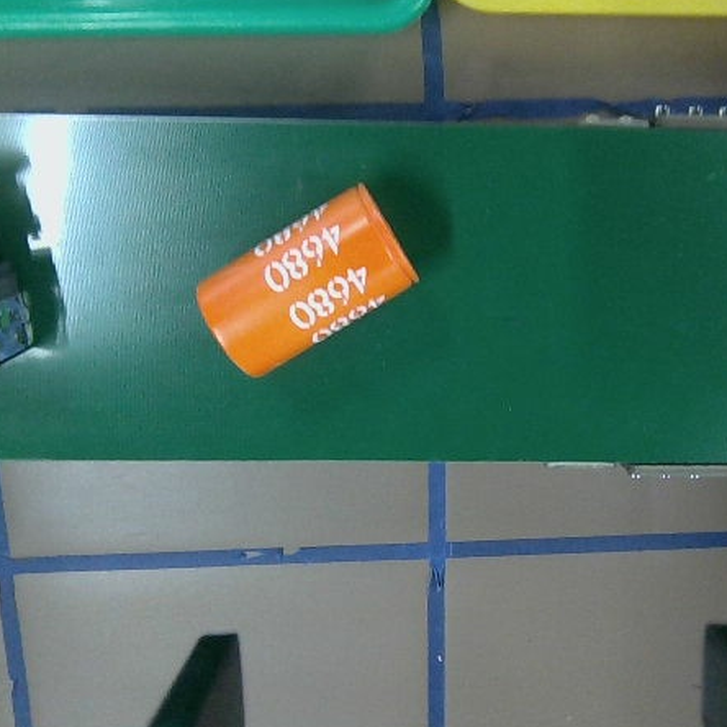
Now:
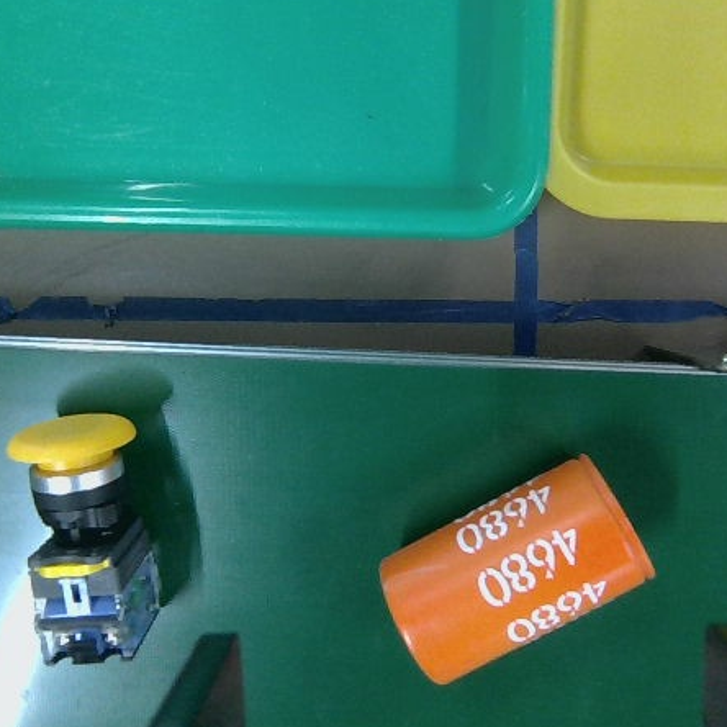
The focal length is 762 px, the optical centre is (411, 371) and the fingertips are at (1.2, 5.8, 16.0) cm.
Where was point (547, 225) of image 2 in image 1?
[451, 30]
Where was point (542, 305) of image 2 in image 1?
[448, 105]
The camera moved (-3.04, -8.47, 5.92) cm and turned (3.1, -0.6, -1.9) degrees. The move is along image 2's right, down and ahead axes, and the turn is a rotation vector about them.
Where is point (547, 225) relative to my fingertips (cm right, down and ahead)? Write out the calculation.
Same point in image 1: (451, 30)
Lens distortion: small
With the camera's turn undone = (451, 30) rotated by (-3.1, 0.6, 1.9) degrees = (468, 80)
Parallax in y = 80 - 225 = -145 px
Pixels from centre = 80 - 371 = -291 px
Depth = (focal length * move down - pixels from centre * move ahead) / parallax = (762 * (-8.47) - (-291) * 5.92) / (-145) = (-6454.14 - (-1722.72)) / (-145) = -4731.42 / (-145) = 32.6 cm
Right of the camera = (x - centre x) * depth / focal length = (547 - 411) * 32.6 / 762 = 5.8 cm
Down from the camera = (y - centre y) * depth / focal length = (225 - 371) * 32.6 / 762 = -6.2 cm
From the fingertips = (right, down, depth) - fingertips = (5.8, -6.2, 32.6) - (1.2, 5.8, 16.0) = (4.6, -12.0, 16.6) cm
Between the fingers? no
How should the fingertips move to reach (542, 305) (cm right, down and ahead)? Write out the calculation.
Same point in image 1: (448, 105)
Lens distortion: small
With the camera's turn undone = (448, 105) rotated by (-3.1, 0.6, 1.9) degrees = (463, 152)
Parallax in y = 152 - 305 = -153 px
Pixels from centre = 152 - 371 = -219 px
Depth = (focal length * move down - pixels from centre * move ahead) / parallax = (762 * (-8.47) - (-219) * 5.92) / (-153) = (-6454.14 - (-1296.48)) / (-153) = -5157.66 / (-153) = 33.7 cm
Right of the camera = (x - centre x) * depth / focal length = (542 - 411) * 33.7 / 762 = 5.8 cm
Down from the camera = (y - centre y) * depth / focal length = (305 - 371) * 33.7 / 762 = -2.9 cm
From the fingertips = (right, down, depth) - fingertips = (5.8, -2.9, 33.7) - (1.2, 5.8, 16.0) = (4.6, -8.7, 17.7) cm
Between the fingers? no
